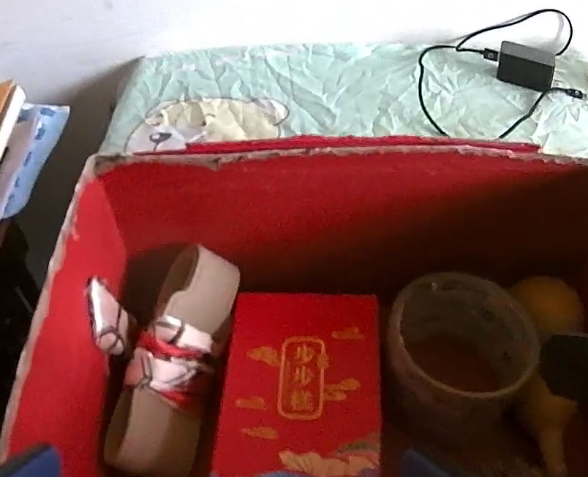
Please report the distance between the lens and point (251, 177). In millimeters, please.
I'd estimate 271 millimetres.
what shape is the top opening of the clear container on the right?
round, like a circle
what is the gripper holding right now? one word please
nothing
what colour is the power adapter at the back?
the power adapter is black.
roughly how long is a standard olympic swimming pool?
an olympic swimming pool is 50 metres long.
is the camera less than 600 millimetres away from the spot located at (547, 307)
Yes.
